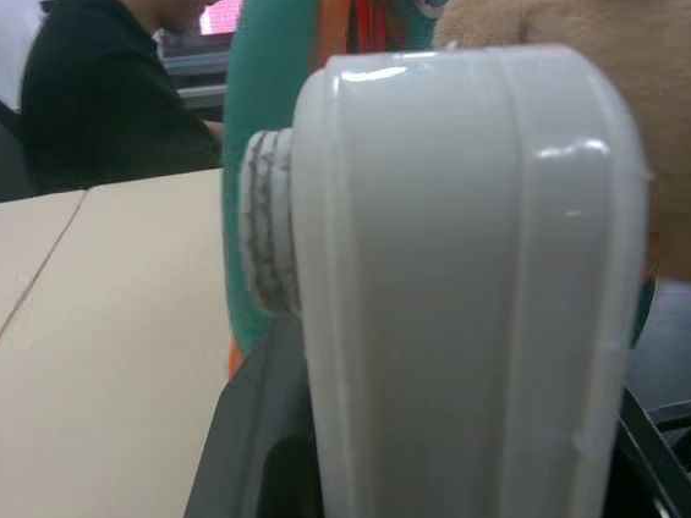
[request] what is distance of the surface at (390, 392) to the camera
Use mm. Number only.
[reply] 63
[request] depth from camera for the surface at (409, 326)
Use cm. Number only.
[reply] 6.1
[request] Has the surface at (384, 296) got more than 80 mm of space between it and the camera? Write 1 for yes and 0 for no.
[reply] 0
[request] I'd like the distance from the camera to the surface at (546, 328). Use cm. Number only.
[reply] 6.1
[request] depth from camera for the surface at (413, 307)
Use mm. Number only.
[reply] 60
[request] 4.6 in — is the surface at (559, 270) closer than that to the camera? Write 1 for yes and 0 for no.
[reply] 1
